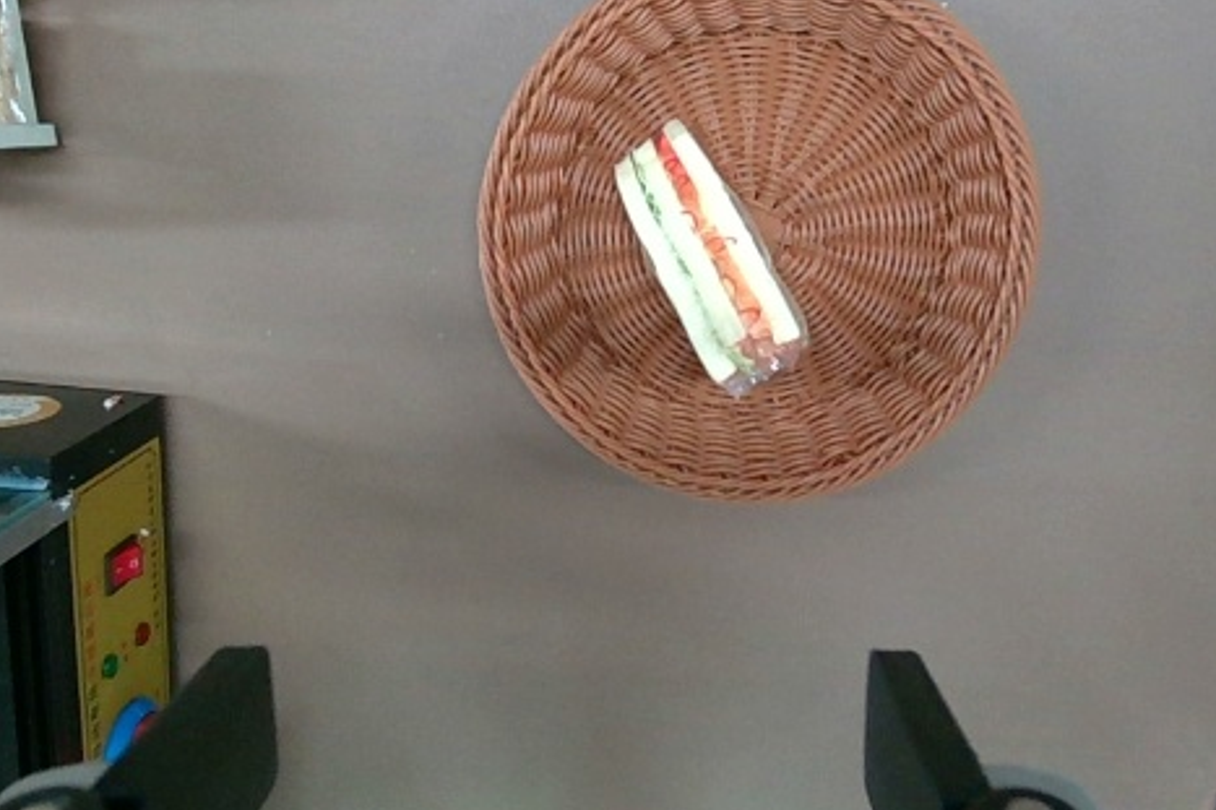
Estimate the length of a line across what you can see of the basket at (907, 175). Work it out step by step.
Actual size ≈ 29.2 cm
Edges: (477, 223), (1037, 223)
Apparent size = 1037 - 477 = 560 px
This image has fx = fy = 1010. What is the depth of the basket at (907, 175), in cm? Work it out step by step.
Depth = focal length · actual size / apparent size = 1010 · 29.2 / 560 = 52.7 cm
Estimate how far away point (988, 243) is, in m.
0.542
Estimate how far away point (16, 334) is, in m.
0.617
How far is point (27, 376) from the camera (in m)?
0.623
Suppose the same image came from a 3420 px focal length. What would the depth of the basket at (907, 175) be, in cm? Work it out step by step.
Depth = focal length · actual size / apparent size = 3420 · 29.2 / 560 = 178.3 cm
